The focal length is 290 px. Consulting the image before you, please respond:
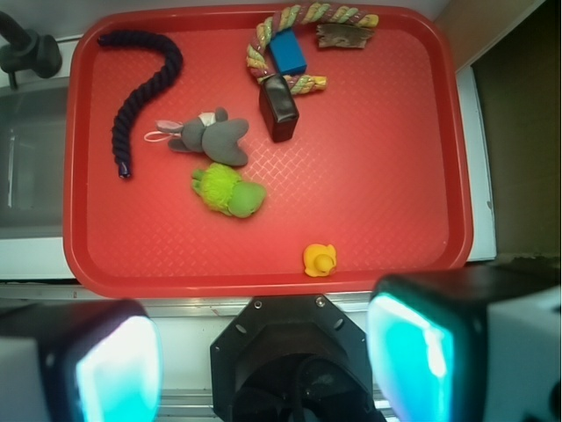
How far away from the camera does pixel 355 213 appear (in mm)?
299

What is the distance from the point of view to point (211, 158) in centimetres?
30.2

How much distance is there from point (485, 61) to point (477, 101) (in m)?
0.046

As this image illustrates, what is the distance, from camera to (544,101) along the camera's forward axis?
23.3cm

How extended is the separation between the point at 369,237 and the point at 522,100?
20.5cm

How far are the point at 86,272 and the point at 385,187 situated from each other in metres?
0.313

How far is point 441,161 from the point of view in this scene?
12.03 inches

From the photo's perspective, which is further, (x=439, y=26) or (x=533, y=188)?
(x=439, y=26)

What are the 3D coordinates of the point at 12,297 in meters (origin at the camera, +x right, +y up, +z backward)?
(-0.273, -0.088, -0.285)

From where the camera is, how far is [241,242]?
29.5 centimetres

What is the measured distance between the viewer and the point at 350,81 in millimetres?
313

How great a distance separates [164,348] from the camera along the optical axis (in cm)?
28.5

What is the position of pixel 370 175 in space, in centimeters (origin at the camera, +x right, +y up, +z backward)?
(10.9, 4.2, -30.3)

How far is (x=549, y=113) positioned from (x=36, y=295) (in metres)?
0.531

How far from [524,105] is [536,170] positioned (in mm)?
65

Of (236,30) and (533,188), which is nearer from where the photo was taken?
(533,188)

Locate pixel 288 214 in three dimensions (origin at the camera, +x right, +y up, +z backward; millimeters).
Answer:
(22, 1, -298)

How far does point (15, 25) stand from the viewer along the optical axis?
0.255 meters

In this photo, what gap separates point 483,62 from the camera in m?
0.307

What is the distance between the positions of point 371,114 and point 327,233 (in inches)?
5.43
